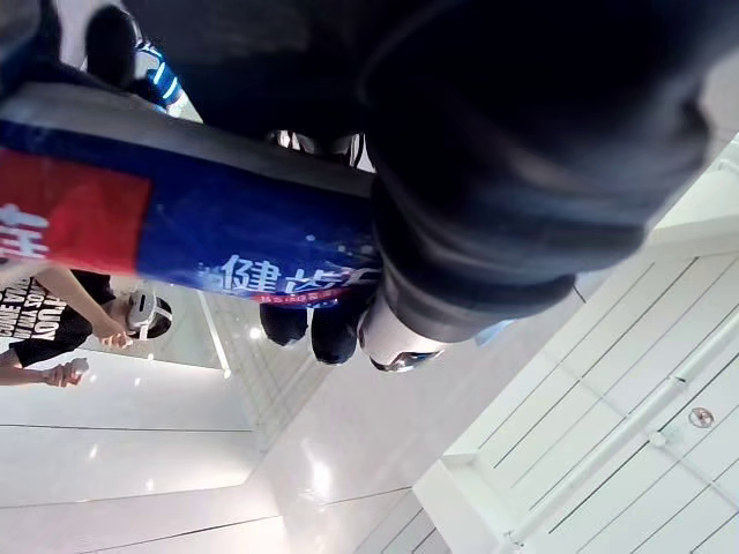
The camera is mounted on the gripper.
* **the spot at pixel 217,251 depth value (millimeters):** 83
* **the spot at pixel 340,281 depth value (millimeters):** 94
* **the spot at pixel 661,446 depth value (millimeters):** 1572
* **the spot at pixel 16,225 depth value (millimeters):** 70
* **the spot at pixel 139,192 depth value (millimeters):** 70
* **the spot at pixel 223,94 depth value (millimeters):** 69
